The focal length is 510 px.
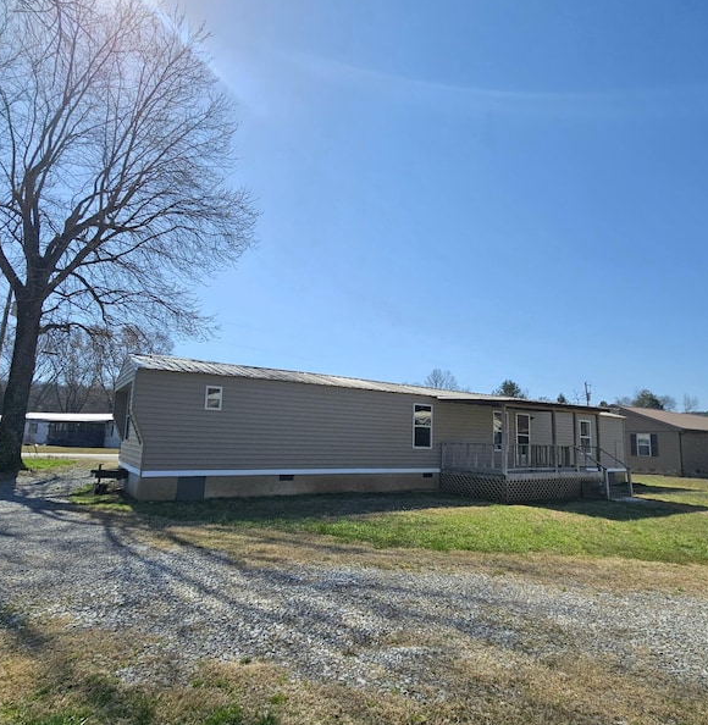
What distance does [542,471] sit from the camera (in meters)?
15.0

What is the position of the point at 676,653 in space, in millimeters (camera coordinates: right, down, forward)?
(2468, 2228, 3910)

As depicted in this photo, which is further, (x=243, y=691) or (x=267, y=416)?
(x=267, y=416)

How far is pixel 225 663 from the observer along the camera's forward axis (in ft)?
11.3

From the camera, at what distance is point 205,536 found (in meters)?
7.80

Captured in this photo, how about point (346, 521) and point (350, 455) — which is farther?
point (350, 455)

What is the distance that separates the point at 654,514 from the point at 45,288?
18.2m

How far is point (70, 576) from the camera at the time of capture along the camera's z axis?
546cm

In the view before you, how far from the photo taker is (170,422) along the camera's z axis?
37.7ft

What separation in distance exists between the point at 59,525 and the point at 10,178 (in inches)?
487

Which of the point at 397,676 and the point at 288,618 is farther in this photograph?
the point at 288,618

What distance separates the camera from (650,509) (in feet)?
43.3

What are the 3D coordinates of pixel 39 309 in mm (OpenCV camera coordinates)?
(-9839, -1653, 16016)

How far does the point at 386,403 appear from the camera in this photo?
49.4 feet

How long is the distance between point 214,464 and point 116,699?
9313mm

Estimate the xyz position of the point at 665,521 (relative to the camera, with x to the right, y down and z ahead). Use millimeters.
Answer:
(6758, 3459, 11100)

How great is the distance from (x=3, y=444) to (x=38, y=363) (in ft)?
41.1

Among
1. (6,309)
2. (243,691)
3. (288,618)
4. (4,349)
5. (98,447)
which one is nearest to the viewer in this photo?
(243,691)

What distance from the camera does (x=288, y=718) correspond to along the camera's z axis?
9.04 feet

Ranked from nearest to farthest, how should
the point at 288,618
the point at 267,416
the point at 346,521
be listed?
the point at 288,618 < the point at 346,521 < the point at 267,416

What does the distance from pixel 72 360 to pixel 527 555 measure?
1788cm

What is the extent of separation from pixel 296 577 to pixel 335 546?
1876mm

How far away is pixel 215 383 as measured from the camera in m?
12.1
